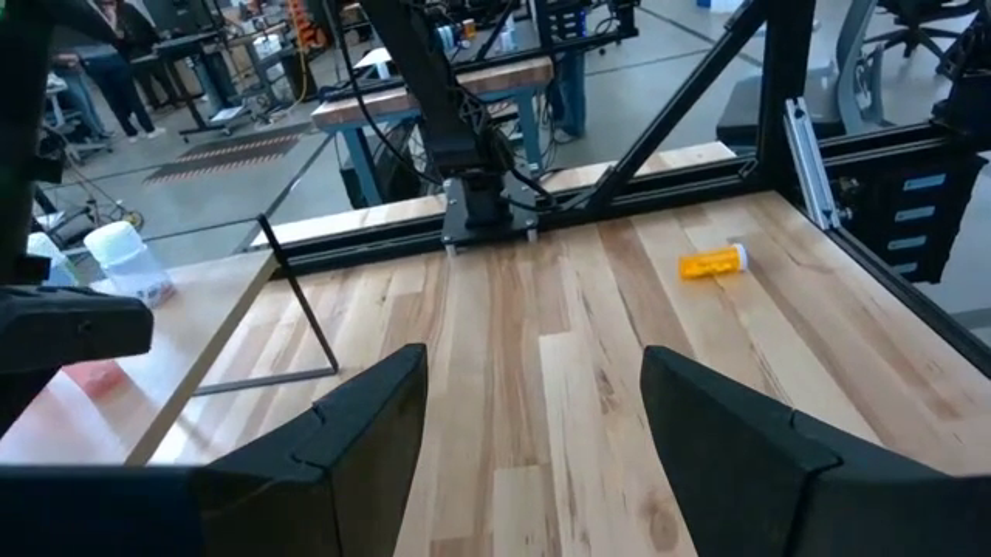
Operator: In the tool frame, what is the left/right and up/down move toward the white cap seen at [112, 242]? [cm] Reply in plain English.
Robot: The alignment correction needed for the white cap seen at [112, 242] in the gripper's own frame is 29.1 cm left and 3.9 cm down.
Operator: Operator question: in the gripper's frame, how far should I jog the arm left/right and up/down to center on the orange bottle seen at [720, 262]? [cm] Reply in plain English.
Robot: To center the orange bottle seen at [720, 262] on the tool axis, the gripper moves 21.0 cm right and 9.6 cm down.
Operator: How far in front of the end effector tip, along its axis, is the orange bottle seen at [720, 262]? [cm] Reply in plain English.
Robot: I'd say 38.2 cm.
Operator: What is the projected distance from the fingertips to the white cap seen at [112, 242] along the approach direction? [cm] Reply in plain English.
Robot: That'd be 25.0 cm.
